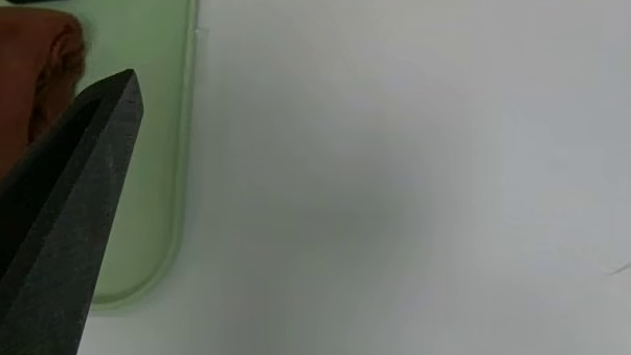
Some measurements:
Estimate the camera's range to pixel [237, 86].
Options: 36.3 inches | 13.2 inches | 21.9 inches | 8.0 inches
13.2 inches
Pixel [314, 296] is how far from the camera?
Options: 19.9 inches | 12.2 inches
12.2 inches
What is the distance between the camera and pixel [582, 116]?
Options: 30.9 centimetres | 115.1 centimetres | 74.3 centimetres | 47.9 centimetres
30.9 centimetres
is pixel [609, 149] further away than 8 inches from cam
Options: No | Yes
Yes
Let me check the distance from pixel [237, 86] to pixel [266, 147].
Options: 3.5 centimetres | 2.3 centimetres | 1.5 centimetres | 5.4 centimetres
3.5 centimetres
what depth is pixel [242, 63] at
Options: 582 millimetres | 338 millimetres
338 millimetres
